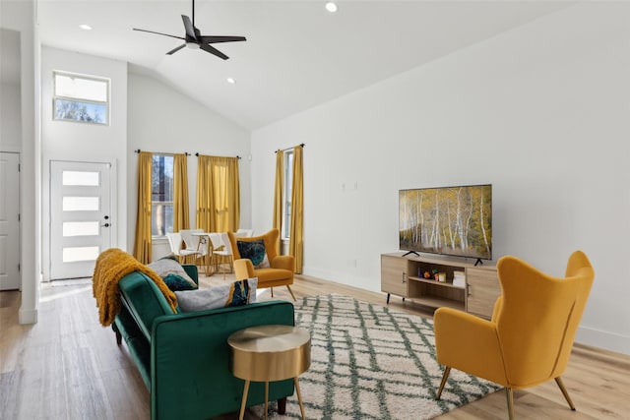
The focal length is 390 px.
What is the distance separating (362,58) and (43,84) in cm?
555

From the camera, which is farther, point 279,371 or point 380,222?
point 380,222

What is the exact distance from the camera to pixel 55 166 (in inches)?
265

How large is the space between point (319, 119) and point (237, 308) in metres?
5.27

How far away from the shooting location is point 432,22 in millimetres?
4270

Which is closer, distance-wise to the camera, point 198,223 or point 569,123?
point 569,123

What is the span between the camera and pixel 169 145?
8.34 m

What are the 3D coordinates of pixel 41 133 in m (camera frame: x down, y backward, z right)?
(-1.30, -6.60, -4.63)

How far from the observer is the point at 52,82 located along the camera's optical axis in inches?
268

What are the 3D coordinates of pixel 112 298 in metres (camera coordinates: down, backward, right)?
(0.54, -2.37, -1.23)

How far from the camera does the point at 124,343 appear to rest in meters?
3.56

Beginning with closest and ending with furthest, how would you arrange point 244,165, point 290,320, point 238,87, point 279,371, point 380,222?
1. point 279,371
2. point 290,320
3. point 380,222
4. point 238,87
5. point 244,165

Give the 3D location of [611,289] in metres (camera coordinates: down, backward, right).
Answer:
(0.69, -3.37, 2.57)

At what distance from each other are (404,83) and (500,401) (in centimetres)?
413

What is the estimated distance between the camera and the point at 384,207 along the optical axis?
562 centimetres

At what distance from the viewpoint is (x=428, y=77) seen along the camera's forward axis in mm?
4992

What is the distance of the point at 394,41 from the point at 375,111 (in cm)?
118

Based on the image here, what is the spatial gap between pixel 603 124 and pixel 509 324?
2.46m

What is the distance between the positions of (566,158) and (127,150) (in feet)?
24.5

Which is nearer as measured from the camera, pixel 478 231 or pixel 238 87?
pixel 478 231

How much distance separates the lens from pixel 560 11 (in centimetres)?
368

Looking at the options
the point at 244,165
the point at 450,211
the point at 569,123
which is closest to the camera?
the point at 569,123

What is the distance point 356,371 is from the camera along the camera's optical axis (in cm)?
287
